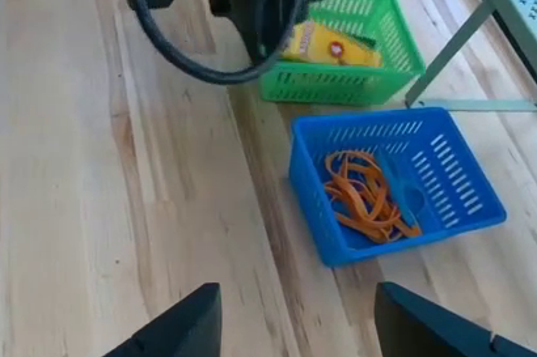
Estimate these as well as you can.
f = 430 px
### So, the green basket at (358, 11) or the blue basket at (417, 134), which would you say is farther from the gripper's fingertips?
green basket

### Judging by the image, which way, down or up, should the yellow packet go to reach the blue basket at (417, 134)?
down

### Which horizontal direction does the blue basket at (417, 134) take toward the yellow packet in this image, right or left?
left

